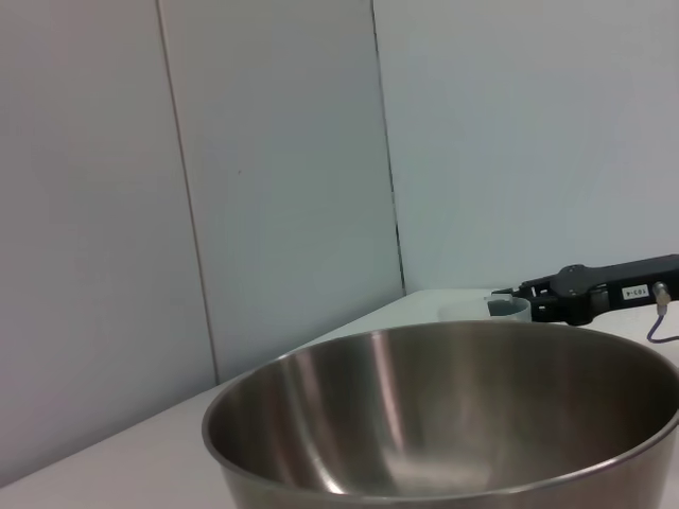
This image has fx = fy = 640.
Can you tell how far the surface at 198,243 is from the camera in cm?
I'd estimate 63.5 centimetres.
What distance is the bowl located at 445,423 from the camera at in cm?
Around 39.0 centimetres.
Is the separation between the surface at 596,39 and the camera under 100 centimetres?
yep
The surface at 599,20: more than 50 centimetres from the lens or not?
yep
